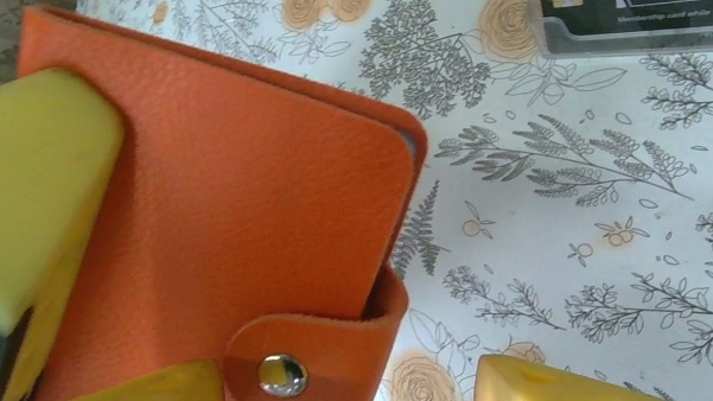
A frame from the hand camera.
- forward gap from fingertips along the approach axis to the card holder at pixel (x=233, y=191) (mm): 8
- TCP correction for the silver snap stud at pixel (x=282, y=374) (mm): 13 to the left and 3 up
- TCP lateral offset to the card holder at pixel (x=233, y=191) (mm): 21 to the left
